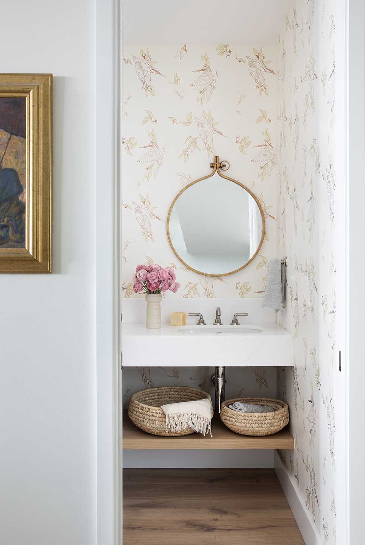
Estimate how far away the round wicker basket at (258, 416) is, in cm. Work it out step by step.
Edge pixels: (219, 416), (289, 416)
Real size ≈ 37.3 cm
Apparent size = 289 - 219 = 70 px
Focal length ≈ 450 px
Distance = focal length · real size / apparent size = 450 · 37.3 / 70 = 239.8 cm
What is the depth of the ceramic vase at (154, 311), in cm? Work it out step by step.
Edge pixels: (153, 293), (153, 329)
Real size ≈ 21.4 cm
Apparent size = 329 - 293 = 36 px
Distance = focal length · real size / apparent size = 450 · 21.4 / 36 = 267.5 cm
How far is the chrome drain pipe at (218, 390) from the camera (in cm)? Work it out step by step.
Edge pixels: (218, 366), (218, 413)
Real size ≈ 27.5 cm
Apparent size = 413 - 366 = 47 px
Distance = focal length · real size / apparent size = 450 · 27.5 / 47 = 263.3 cm
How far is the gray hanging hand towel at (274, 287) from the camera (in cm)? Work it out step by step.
Edge pixels: (276, 258), (273, 309)
Real size ≈ 29.9 cm
Apparent size = √((276 - 273)² + (309 - 258)²) = 51 px
Distance = focal length · real size / apparent size = 450 · 29.9 / 51 = 263.8 cm
